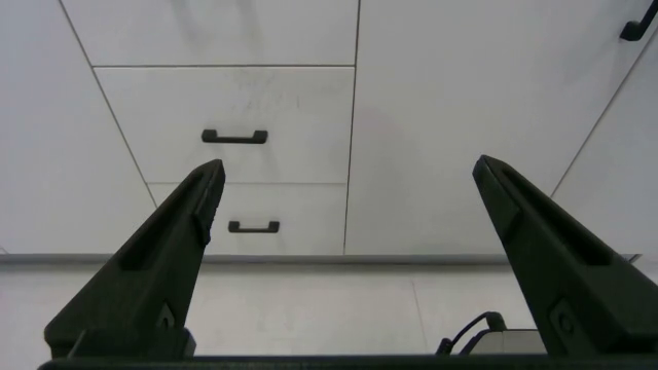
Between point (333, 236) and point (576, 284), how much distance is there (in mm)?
640

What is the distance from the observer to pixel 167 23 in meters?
0.438

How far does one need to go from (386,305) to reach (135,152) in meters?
0.605

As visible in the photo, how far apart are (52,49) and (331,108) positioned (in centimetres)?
39.6

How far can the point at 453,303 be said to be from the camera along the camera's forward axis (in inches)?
30.73

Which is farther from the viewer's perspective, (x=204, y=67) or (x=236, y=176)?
(x=236, y=176)

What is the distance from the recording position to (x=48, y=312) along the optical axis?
734 millimetres

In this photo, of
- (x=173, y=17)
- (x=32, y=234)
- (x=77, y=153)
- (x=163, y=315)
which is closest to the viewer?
(x=163, y=315)

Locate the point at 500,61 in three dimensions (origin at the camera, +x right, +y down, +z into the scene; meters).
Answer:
(0.243, -0.180, 0.470)

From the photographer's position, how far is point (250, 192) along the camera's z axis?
0.625 m

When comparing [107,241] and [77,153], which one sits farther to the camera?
[107,241]

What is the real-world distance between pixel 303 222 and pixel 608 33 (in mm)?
558

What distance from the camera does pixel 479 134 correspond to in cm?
54.9

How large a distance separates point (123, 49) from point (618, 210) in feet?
3.019

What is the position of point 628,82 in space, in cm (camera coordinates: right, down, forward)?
(44.5, -15.8, 49.3)

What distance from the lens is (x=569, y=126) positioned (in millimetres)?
542

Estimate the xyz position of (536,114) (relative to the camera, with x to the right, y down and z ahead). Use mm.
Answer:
(328, -118, 526)

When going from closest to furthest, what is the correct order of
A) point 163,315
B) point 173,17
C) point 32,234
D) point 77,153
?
point 163,315
point 173,17
point 77,153
point 32,234

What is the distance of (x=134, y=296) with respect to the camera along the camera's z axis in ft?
0.239

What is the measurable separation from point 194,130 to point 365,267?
1.695 ft

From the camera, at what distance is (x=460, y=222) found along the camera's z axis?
0.689m

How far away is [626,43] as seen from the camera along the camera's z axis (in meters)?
0.456

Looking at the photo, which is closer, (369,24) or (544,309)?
(544,309)
